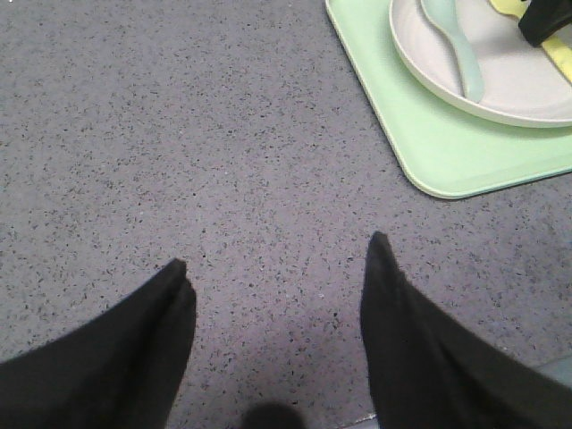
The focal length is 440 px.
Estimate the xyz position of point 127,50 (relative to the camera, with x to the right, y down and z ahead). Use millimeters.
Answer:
(-151, -137, 419)

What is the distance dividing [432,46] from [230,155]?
219 mm

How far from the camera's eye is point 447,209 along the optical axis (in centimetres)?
33.3

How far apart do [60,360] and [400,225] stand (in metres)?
0.28

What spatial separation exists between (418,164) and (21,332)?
307 mm

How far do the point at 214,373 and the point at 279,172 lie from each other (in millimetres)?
154

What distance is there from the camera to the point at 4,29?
433mm

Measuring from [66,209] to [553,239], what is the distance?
360mm

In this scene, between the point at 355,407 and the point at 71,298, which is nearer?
the point at 355,407

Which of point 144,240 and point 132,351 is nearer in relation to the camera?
point 132,351

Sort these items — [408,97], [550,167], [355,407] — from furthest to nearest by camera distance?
[408,97]
[550,167]
[355,407]

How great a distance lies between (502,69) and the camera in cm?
40.2

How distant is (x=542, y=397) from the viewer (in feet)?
0.21

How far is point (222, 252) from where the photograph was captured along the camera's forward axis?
31.4cm

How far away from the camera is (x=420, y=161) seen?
0.35 meters

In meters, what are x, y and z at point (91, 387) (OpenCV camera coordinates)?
(-0.029, 0.028, 0.065)

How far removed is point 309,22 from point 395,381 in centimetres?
40.4

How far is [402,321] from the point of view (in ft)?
0.31

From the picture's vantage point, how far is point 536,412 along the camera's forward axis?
0.199 ft

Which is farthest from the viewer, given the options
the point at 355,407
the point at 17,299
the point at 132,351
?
the point at 17,299

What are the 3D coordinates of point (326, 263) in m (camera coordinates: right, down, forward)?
(0.028, 0.049, 0.311)

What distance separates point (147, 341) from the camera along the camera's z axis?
0.08 meters

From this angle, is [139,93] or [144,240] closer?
[144,240]
